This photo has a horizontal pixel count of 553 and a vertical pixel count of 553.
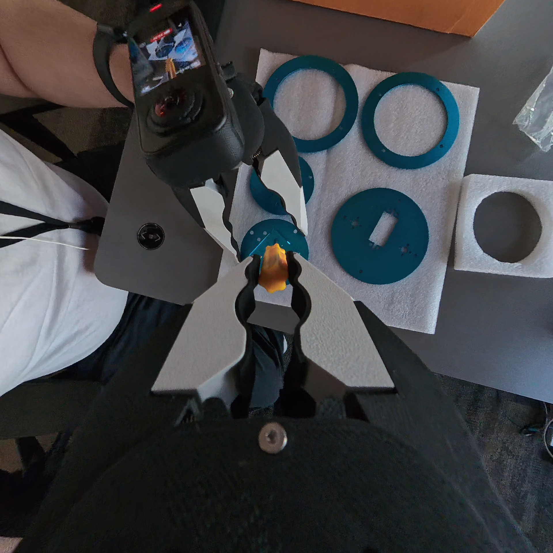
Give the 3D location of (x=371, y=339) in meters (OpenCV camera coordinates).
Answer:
(0.032, 0.021, 0.078)

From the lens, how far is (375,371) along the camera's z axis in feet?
0.223

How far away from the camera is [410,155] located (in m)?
0.293

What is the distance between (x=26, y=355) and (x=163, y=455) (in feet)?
1.146

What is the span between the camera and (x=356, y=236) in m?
0.293

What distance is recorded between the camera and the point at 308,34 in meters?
0.298

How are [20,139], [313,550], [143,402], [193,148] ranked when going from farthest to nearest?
[20,139] → [193,148] → [143,402] → [313,550]

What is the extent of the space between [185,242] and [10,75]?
0.259 meters

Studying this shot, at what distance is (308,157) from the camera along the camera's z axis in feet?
0.972

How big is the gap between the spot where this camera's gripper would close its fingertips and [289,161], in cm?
9.5

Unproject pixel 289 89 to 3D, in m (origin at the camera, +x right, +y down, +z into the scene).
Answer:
(0.016, -0.238, 0.296)

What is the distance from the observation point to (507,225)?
0.294 m

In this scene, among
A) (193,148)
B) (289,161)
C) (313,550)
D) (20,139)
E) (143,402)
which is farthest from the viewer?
(20,139)

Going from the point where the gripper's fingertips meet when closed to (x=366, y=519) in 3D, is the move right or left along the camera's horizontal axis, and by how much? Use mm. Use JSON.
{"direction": "right", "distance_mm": 17}

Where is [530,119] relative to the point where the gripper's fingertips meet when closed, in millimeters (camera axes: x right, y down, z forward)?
(310, -177, 128)

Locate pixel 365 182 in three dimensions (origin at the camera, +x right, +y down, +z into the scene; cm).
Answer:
(11.3, -11.9, 29.4)

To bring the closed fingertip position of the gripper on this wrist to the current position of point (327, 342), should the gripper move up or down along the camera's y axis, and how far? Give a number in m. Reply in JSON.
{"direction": "down", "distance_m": 0.035}

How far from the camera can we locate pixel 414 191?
0.292 metres

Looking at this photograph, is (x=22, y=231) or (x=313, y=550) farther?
(x=22, y=231)

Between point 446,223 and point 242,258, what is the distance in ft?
0.845

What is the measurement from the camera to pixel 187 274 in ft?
0.985

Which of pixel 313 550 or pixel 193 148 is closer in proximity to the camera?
pixel 313 550

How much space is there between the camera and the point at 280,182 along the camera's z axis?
0.675 ft

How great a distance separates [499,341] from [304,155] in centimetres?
34.3

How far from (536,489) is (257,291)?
1.565 meters

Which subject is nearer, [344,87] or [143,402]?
[143,402]
